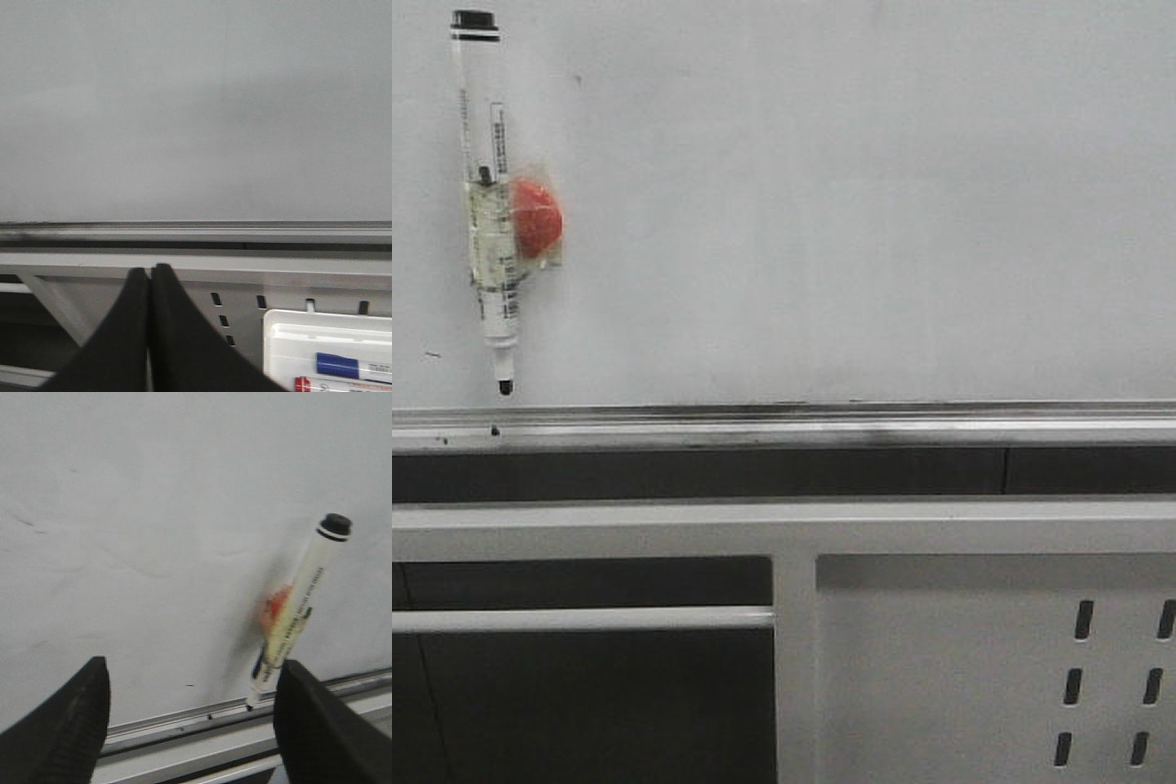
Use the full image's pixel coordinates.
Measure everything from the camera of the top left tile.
The blue-capped marker at x=362, y=365 sits on which side of the fingers, left or right?
A) left B) right
B) right
Forward gap along the gripper's axis between gripper tips and the white tray at x=337, y=344?
A) 0.52 m B) 0.30 m C) 0.10 m D) 0.17 m
D) 0.17 m
In which direction and by how much should the end effector translate sideways to align with the white tray at x=337, y=344?
A) 0.16 m left B) 0.16 m right
B) 0.16 m right
am I lined up on the bare whiteboard at x=149, y=107 to within 0.05 m
A) Yes B) No
A) Yes
Along the gripper's own up/down axis, how far is the white tray at x=337, y=344 from the gripper's pointing line?
A) 0.17 m down B) 0.17 m up
A) 0.17 m down
